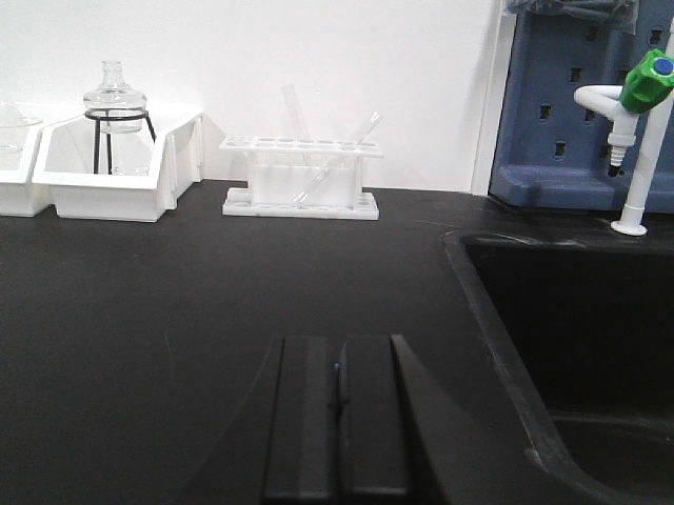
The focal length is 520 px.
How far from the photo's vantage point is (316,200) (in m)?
0.743

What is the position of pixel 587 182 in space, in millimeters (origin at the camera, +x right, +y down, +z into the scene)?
(371, -76, 781)

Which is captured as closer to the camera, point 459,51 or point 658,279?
point 658,279

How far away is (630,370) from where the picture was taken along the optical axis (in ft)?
2.413

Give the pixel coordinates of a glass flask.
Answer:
(114, 94)

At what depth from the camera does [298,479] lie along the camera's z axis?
0.239ft

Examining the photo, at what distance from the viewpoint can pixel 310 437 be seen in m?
0.082

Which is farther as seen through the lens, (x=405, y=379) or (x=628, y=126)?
(x=628, y=126)

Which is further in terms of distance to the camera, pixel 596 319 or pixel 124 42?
pixel 124 42

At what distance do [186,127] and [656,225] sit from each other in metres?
0.681

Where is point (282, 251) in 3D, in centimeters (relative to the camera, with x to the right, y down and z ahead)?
(-6.3, 2.2, 62.0)

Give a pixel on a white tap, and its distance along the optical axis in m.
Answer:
(625, 125), 0.532 m

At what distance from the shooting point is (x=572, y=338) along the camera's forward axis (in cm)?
71.9

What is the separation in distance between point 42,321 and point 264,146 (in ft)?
1.112

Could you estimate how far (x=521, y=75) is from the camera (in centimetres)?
78.4

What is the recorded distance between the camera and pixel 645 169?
69.2cm

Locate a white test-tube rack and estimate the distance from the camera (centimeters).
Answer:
[300, 174], 72.9 centimeters

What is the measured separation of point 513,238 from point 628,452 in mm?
327

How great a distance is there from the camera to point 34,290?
0.513 meters

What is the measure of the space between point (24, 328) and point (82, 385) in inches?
4.27
